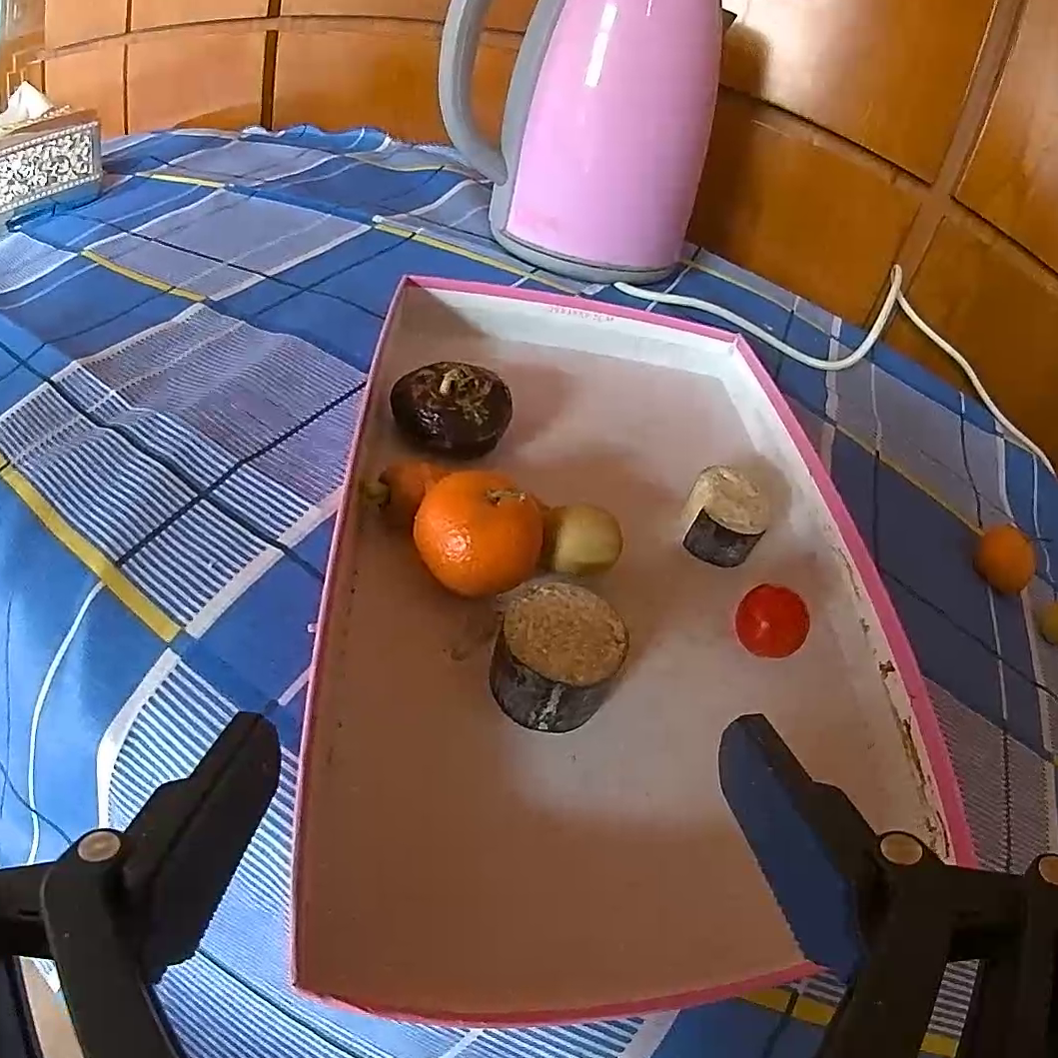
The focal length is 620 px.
Query: Real size question: the dark round fruit seen at column 450, row 407 or the small red fruit seen at column 771, row 618, which is bigger?
Result: the dark round fruit
Query: Imagine the robot picked up the small red fruit seen at column 771, row 618 and placed it at the pink kettle. Would it have moved the object closer to the camera or farther from the camera?
Result: farther
Query: To get to the dark round fruit seen at column 450, row 407, which way along the depth axis does the pink kettle move, closer to the camera or farther from it?
Result: closer
Query: To place the pink kettle at the pink tray seen at column 483, row 866, would a person move it down or up in the picture?
Result: down
Query: In camera-relative terms, what left/right, up/down and forward/back movement carries the dark round fruit seen at column 450, row 407 to the position of the pink tray seen at column 483, row 866? Give it in mm.
Result: 14 millimeters right, then 131 millimeters down, then 83 millimeters back
Query: What horizontal direction, left or right, takes the pink tray seen at column 483, row 866 to the small red fruit seen at column 771, row 618 in this picture?
Result: right
Query: in this photo, which way does the pink kettle have to slide to end up at the small red fruit seen at column 771, row 618: right or left?
Result: right
